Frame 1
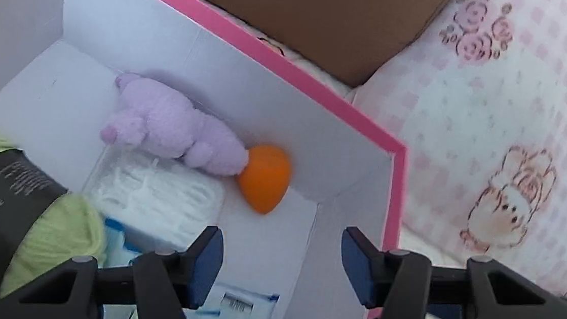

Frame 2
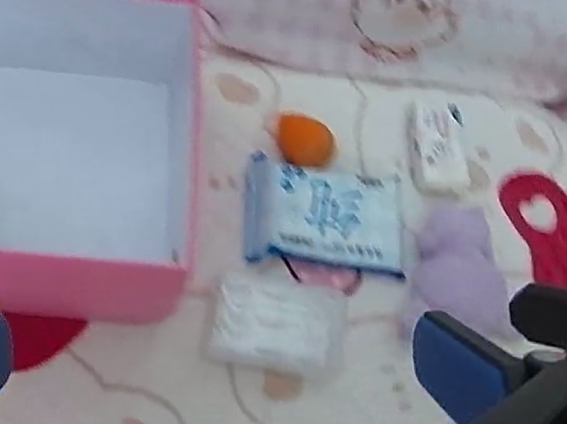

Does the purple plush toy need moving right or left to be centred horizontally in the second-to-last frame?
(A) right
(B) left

(A) right

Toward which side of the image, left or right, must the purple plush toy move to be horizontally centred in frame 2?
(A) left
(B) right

(A) left

